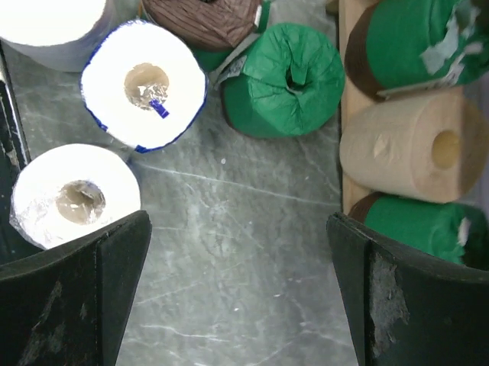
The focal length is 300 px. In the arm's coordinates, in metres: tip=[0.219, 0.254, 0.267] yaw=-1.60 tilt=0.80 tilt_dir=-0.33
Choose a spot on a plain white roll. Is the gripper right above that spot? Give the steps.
Plain white roll: at (56, 32)
Spot straight below the gripper: (190, 169)
Gap right in the picture: about -0.119 m
Gap up in the picture: about 0.126 m
Picture right, in the arm's axes = (cos(yaw), sin(yaw)) = (cos(-1.60), sin(-1.60)) = (-0.029, -1.000)
Picture up, in the arm's axes = (-sin(yaw), cos(yaw)) = (1.000, -0.029)
Move = gap right * picture right + gap up * picture up = -0.119 * (-0.029, -1.000) + 0.126 * (1.000, -0.029) = (0.129, 0.115) m
New position = tip + move = (0.219, 0.254) + (0.129, 0.115) = (0.348, 0.369) m
Distance to move = sqrt(0.129^2 + 0.115^2) = 0.173 m
Lined up (within 0.02 m)? 0.173 >= 0.02, so no
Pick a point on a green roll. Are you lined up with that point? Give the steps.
Green roll: at (283, 88)
Spot straight below the gripper: (190, 169)
Gap right in the picture: about 0.081 m
Gap up in the picture: about 0.090 m
Picture right, in the arm's axes = (cos(yaw), sin(yaw)) = (cos(-1.60), sin(-1.60)) = (-0.029, -1.000)
Picture up, in the arm's axes = (-sin(yaw), cos(yaw)) = (1.000, -0.029)
Move = gap right * picture right + gap up * picture up = 0.081 * (-0.029, -1.000) + 0.090 * (1.000, -0.029) = (0.088, -0.084) m
New position = tip + move = (0.219, 0.254) + (0.088, -0.084) = (0.307, 0.170) m
Distance to move = sqrt(0.088^2 + (-0.084)^2) = 0.122 m
Lined up (within 0.02 m)? 0.122 >= 0.02, so no
